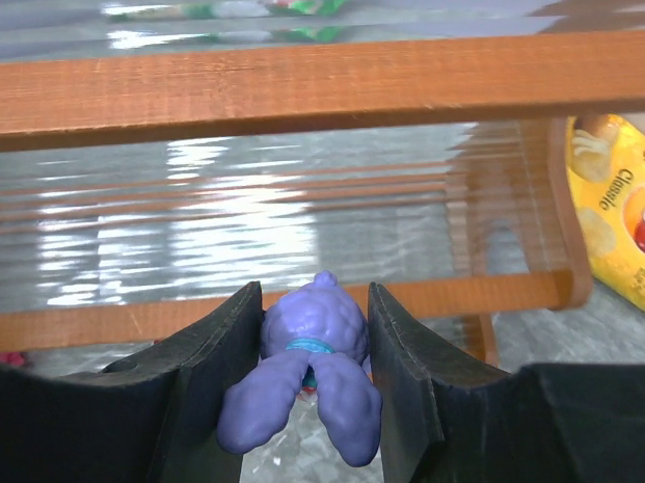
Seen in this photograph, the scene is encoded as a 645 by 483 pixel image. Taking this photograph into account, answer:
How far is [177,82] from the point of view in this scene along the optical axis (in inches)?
3.81

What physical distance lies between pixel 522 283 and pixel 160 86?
0.203 m

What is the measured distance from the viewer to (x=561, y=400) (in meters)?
0.032

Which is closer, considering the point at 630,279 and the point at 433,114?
the point at 433,114

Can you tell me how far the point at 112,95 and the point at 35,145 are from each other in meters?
0.023

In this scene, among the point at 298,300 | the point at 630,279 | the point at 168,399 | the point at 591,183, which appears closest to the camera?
the point at 168,399

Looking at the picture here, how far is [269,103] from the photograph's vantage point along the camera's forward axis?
0.095 m

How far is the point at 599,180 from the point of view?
38.3cm

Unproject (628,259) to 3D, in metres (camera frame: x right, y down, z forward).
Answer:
(0.275, 0.016, 0.358)

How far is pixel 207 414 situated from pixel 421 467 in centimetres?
4.3

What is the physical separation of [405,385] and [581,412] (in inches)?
1.77

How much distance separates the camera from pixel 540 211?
0.756 ft

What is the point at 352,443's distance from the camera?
88 mm

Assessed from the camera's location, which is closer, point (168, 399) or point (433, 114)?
point (168, 399)

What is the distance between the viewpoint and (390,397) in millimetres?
93

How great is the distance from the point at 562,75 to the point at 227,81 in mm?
81

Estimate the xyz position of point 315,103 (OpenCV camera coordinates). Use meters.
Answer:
(-0.002, -0.032, 0.096)

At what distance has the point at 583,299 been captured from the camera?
21.0 cm

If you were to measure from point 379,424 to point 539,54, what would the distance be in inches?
3.86

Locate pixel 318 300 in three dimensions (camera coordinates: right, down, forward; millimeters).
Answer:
(-1, 18, 125)

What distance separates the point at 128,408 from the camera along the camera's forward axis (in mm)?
52

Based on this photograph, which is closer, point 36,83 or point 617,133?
point 36,83

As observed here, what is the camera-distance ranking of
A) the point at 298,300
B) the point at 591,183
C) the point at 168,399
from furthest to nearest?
the point at 591,183 > the point at 298,300 > the point at 168,399
